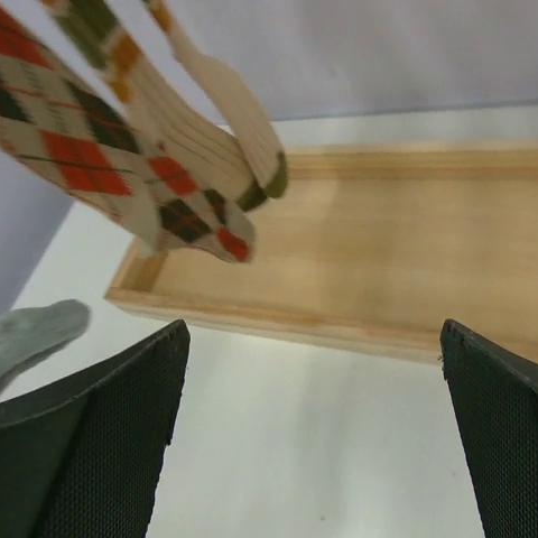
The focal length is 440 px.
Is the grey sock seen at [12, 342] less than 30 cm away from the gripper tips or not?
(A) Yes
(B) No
(A)
